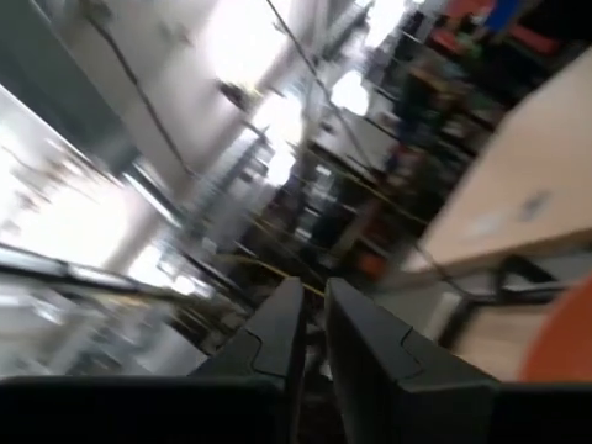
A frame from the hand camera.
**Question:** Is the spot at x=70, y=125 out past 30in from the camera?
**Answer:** Yes

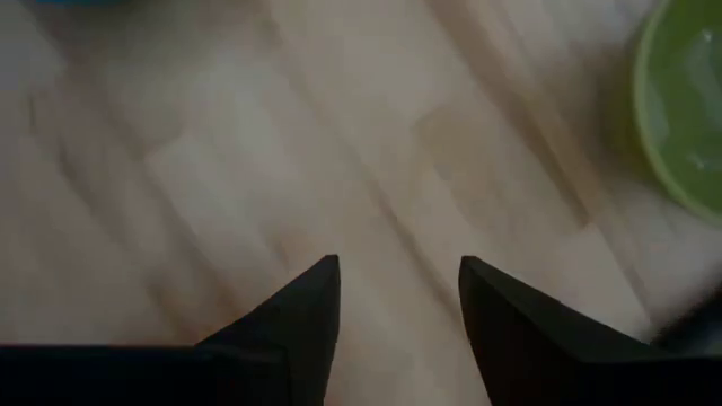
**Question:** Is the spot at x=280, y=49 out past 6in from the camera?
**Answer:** Yes

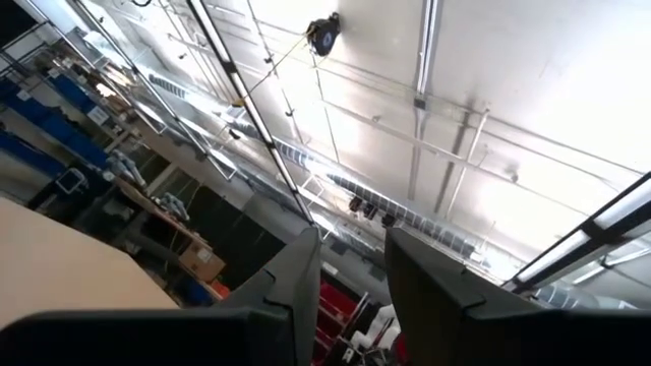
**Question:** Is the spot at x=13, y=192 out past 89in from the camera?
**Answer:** Yes

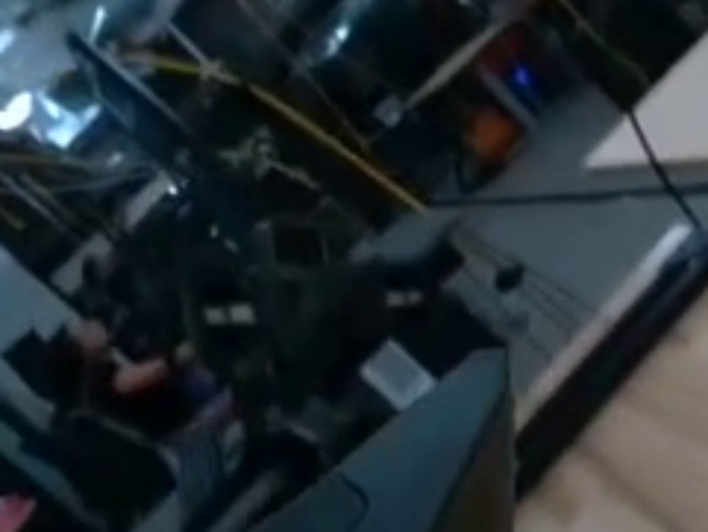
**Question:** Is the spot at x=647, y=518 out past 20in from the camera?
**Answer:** Yes

